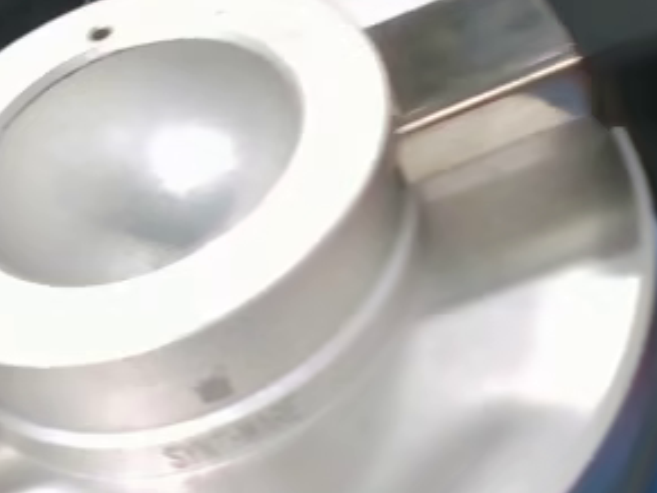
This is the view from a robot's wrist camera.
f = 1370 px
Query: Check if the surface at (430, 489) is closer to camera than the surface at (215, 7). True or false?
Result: true
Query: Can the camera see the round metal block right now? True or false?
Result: true
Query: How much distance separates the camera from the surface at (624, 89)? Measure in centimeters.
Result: 20.1
